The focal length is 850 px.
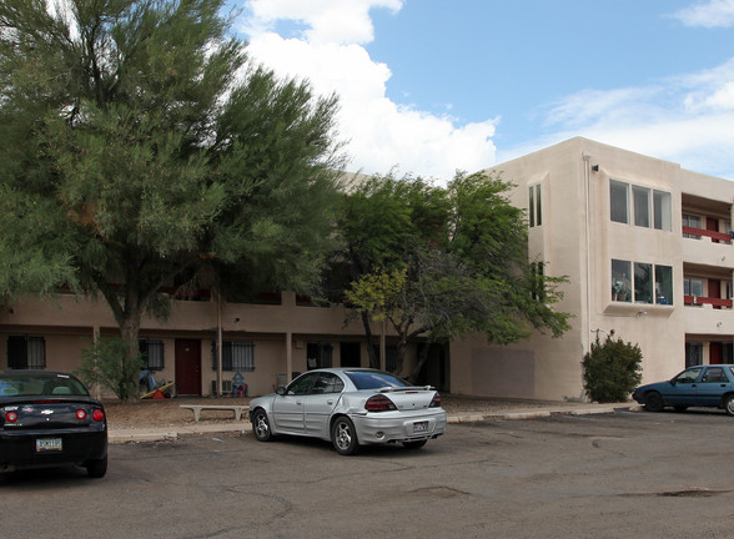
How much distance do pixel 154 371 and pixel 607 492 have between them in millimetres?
22164

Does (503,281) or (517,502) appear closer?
(517,502)

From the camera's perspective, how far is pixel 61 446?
10.9m

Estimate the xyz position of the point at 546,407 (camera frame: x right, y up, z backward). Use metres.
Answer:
(5.55, -4.25, -26.77)

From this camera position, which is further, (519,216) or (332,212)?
(519,216)

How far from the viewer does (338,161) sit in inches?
930

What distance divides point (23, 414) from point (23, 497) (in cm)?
101

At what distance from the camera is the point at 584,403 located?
28.7 metres

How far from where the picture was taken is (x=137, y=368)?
22806 mm

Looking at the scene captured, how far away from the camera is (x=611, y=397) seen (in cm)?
2897

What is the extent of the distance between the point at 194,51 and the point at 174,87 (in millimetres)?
1318

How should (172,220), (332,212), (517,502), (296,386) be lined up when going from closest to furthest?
1. (517,502)
2. (296,386)
3. (172,220)
4. (332,212)

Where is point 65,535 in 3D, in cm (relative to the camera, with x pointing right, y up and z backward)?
(-279, -245, -809)

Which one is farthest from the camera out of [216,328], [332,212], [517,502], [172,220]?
[216,328]

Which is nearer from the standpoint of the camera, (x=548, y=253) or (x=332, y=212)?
(x=332, y=212)

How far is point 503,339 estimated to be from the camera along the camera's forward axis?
26985 millimetres

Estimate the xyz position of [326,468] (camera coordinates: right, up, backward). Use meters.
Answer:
(-0.60, -2.92, -12.82)

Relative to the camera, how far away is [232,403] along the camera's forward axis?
964 inches

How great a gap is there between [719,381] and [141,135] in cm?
1708

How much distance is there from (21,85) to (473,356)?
20.6m

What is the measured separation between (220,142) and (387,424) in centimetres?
1067

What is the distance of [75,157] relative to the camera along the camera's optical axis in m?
19.7

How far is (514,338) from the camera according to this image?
27012 mm
